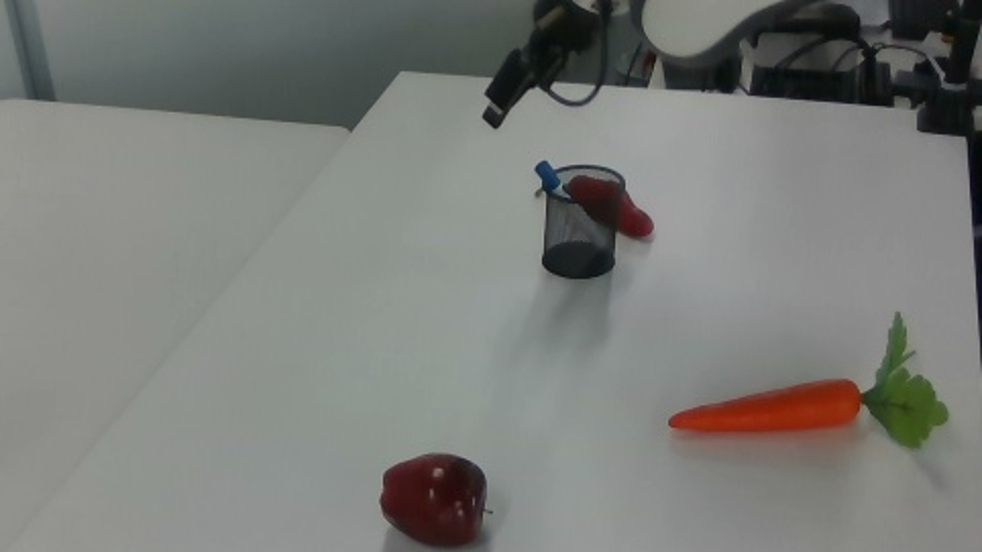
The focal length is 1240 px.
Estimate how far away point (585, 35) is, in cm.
117.9
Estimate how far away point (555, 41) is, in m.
1.19
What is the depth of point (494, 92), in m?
1.23
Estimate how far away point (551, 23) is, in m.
1.18
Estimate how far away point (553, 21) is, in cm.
117.8
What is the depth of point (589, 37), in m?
1.18
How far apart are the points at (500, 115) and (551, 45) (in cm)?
9.5
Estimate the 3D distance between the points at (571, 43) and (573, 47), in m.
0.006
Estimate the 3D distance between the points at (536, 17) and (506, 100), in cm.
8.2
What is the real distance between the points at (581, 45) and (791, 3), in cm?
25.2
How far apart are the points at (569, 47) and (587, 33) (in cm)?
2.3
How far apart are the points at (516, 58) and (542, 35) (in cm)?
3.4
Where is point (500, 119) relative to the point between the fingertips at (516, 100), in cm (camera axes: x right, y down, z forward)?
-2.2, 2.8, -3.7
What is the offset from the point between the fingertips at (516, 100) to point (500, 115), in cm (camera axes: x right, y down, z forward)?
-2.3, 2.5, -4.3
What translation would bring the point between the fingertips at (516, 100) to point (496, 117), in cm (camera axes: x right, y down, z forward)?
-2.7, 2.8, -4.5
